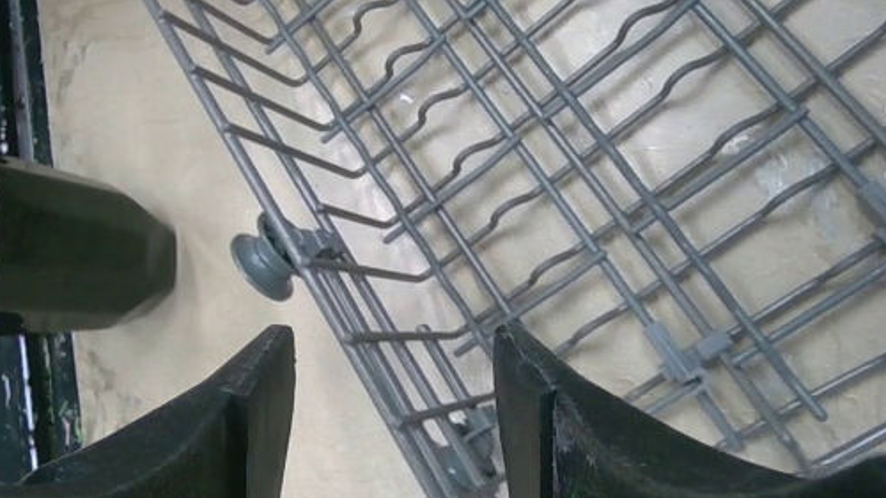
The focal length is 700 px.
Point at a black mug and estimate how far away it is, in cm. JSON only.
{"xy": [2, 245], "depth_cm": 27.7}
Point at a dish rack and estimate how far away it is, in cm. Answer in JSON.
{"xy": [566, 80], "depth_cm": 28.6}
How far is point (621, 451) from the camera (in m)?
0.080
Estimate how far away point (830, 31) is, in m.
0.246
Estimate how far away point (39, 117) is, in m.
0.445
